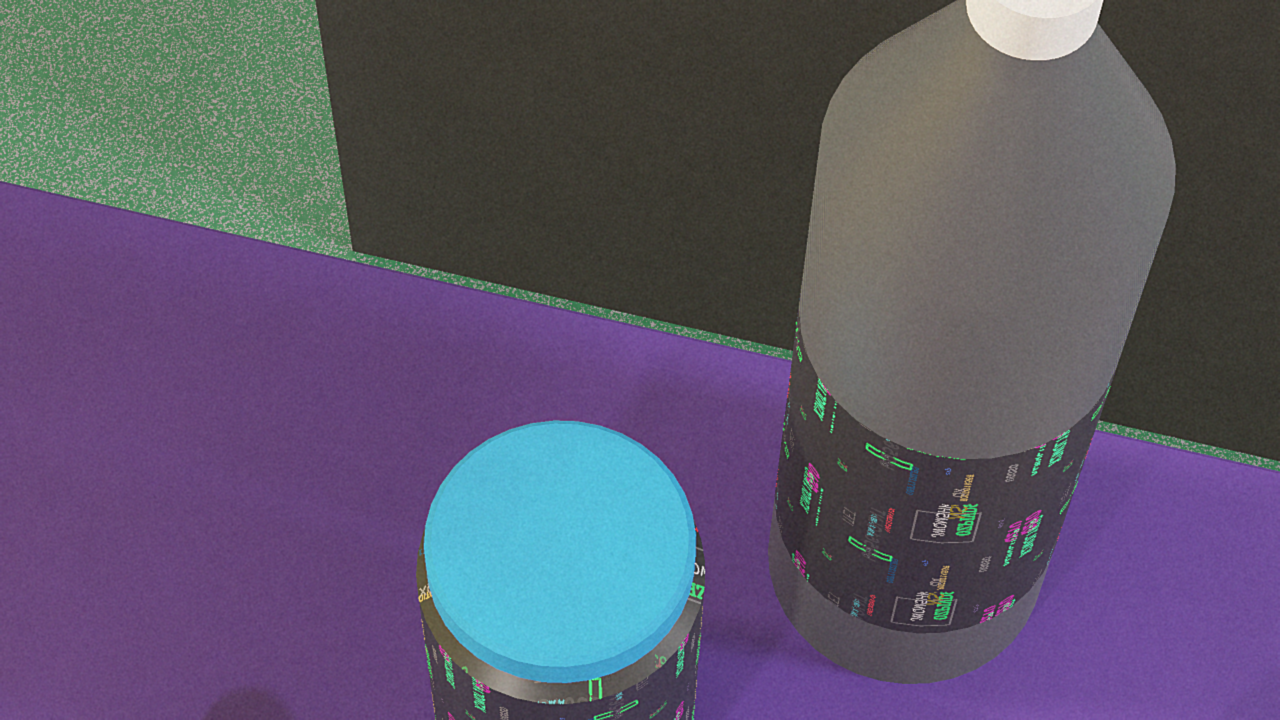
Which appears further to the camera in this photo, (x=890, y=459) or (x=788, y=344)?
(x=788, y=344)

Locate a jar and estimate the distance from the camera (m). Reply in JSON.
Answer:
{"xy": [561, 581], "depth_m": 0.729}

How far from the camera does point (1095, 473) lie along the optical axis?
35.27 inches

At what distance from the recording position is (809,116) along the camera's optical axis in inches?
55.50

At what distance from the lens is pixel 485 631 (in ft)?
2.37

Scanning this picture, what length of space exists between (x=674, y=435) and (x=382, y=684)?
0.418ft

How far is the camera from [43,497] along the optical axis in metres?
0.89

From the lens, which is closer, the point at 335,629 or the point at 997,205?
the point at 997,205

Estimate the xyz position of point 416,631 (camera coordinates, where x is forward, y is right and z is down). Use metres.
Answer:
(0.865, -0.071, 0.086)

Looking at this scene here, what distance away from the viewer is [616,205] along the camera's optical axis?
153.1 centimetres

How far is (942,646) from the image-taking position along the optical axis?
834 millimetres

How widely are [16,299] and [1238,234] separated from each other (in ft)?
2.32

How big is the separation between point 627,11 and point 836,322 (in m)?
0.69

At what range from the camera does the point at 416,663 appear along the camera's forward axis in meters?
0.86

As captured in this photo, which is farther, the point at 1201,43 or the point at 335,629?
the point at 1201,43

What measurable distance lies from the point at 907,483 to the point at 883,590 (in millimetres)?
70

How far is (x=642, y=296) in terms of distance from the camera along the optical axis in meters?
1.61

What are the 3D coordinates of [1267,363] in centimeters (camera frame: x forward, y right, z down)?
(150.3, 34.4, 0.2)
